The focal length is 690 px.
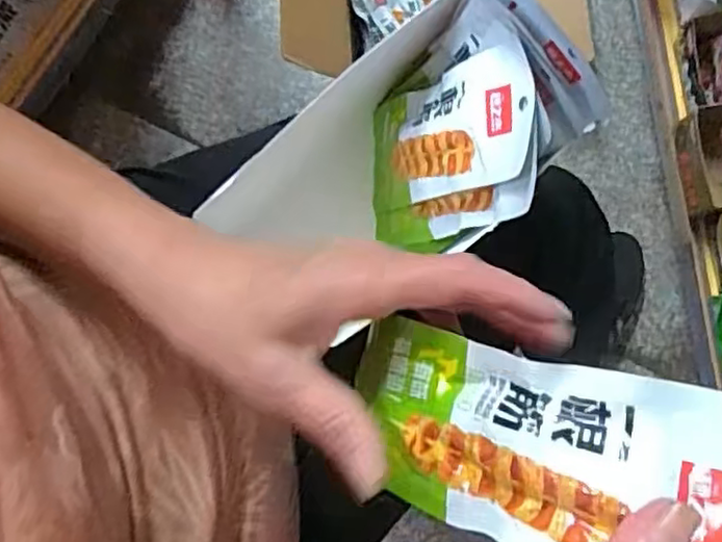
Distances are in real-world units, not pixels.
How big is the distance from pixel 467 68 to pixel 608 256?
0.249 meters

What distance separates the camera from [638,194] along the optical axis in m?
0.907

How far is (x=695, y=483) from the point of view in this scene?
21.8cm

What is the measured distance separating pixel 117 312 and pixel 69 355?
40 millimetres

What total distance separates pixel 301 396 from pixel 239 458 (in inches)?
6.21

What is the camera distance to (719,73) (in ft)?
2.593

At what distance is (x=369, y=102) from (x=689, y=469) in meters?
0.339

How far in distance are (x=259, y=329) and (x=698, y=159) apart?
2.162 feet

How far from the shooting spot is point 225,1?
3.448 feet

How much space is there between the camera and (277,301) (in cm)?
27.5

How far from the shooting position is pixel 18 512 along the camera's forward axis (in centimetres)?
27.4

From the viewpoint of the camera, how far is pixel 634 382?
23.6 centimetres

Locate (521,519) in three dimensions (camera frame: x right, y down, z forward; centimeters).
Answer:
(6.0, 8.8, 25.9)

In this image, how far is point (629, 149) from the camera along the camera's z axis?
918 mm

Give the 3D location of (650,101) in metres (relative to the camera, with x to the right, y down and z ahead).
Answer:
(0.414, -0.242, 0.913)

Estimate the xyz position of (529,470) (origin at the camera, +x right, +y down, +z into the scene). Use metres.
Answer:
(0.062, 0.070, 0.252)

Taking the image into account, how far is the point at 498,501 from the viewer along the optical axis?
0.871 ft
